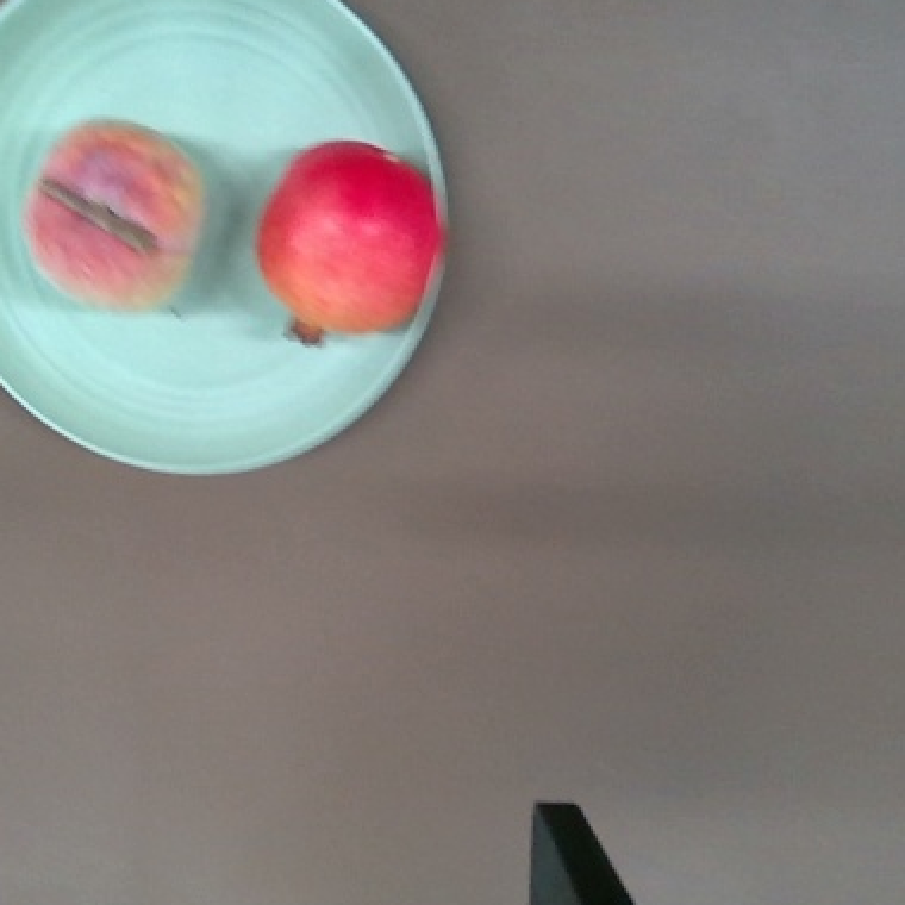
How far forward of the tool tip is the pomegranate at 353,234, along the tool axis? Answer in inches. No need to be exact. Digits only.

9

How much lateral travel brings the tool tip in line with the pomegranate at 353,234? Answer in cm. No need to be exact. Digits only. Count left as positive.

-2

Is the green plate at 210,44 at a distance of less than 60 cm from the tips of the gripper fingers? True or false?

true

